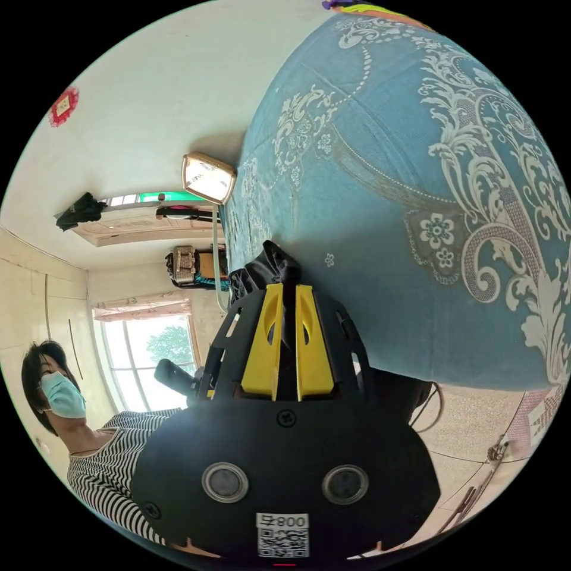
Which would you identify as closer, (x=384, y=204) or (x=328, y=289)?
(x=384, y=204)

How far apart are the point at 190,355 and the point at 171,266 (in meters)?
2.371

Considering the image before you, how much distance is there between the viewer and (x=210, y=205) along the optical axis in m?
1.394

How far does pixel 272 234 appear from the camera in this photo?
0.592 metres

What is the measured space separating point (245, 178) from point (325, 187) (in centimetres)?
74.2

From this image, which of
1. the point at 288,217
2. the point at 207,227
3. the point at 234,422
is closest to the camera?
the point at 234,422

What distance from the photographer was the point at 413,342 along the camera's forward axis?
7.67 inches

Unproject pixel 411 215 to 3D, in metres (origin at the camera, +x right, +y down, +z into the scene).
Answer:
(0.175, -0.106, 0.180)

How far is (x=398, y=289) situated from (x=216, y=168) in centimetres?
132.5

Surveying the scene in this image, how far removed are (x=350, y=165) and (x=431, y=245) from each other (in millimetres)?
215

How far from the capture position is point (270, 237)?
2.003 feet

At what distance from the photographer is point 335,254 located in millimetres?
326

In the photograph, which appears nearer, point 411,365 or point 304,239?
point 411,365

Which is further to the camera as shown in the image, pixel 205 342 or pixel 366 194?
pixel 205 342

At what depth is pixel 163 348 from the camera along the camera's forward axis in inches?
130.54

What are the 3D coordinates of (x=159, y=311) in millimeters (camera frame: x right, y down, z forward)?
(-2858, 444, 3128)

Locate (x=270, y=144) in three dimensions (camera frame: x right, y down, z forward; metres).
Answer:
(-0.063, -0.594, 0.524)

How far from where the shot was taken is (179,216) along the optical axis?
4.476 feet

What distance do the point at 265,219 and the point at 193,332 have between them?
385.2 centimetres

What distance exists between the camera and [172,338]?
343.2 cm

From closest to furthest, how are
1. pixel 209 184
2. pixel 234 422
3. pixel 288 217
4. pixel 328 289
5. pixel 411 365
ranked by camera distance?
pixel 234 422, pixel 411 365, pixel 328 289, pixel 288 217, pixel 209 184

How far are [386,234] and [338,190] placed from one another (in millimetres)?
147

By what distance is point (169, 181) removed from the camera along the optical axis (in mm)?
1084
